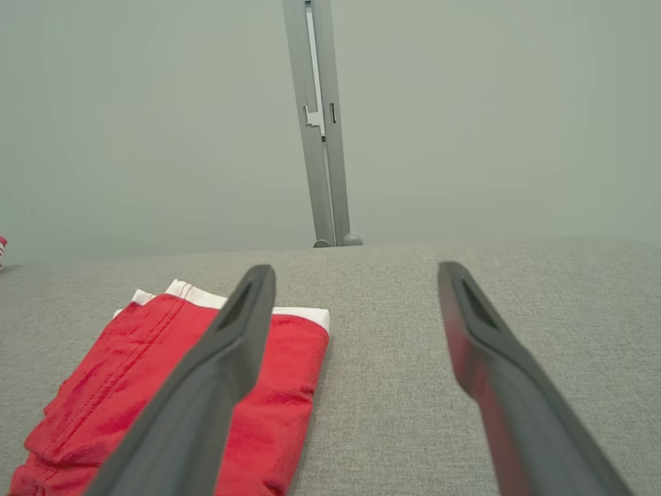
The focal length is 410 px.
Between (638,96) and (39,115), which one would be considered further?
(39,115)

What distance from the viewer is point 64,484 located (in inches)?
8.24

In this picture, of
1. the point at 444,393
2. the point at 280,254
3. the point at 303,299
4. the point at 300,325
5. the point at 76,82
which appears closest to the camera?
the point at 444,393

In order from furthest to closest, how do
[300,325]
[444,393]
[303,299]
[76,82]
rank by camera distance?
[76,82]
[303,299]
[300,325]
[444,393]

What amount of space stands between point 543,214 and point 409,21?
1.456 feet

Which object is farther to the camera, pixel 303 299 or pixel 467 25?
pixel 467 25

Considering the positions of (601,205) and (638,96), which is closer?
(638,96)

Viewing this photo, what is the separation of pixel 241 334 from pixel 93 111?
85.6cm

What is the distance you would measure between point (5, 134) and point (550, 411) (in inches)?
40.85

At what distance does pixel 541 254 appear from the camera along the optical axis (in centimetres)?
44.8

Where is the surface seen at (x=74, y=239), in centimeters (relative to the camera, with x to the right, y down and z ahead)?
(-56.1, -1.9, 89.7)

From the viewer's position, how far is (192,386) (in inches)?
2.83

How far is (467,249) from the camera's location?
0.475 metres

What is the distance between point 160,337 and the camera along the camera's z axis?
290 millimetres

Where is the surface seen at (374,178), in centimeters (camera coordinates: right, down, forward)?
(8.7, -13.6, 79.6)

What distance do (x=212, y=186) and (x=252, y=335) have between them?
774mm

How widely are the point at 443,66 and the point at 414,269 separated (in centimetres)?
43.7

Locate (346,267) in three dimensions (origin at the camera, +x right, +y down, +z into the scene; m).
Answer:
(0.018, 0.022, 0.455)

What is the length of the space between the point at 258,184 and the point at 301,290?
0.447 m

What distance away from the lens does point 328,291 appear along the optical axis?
1.332ft

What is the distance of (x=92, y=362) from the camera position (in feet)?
0.863

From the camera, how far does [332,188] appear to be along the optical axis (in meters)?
0.814

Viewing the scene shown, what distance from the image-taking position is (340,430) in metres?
0.258
